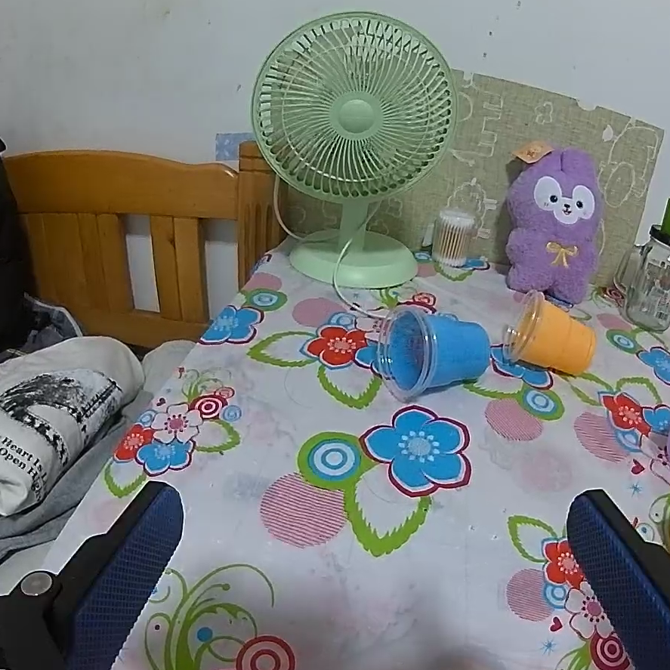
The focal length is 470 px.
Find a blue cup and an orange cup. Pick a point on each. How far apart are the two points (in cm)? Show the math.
Blue cup: at (432, 353), depth ≈ 36.5 cm
Orange cup: at (553, 334), depth ≈ 42.4 cm
Gap across the image ≈ 12.8 cm
Depth gap = 42.4 − 36.5 = 5.9 cm
Total distance = √(gap across the image² + depth gap²) = √(12.8² + 5.9²) = 14.1 cm
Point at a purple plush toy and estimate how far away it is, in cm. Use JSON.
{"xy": [554, 219], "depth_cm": 57.2}
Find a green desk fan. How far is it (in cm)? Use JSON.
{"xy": [356, 143], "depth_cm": 43.9}
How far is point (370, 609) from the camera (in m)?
0.23
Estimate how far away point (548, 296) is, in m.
0.63
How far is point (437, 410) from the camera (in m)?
0.39
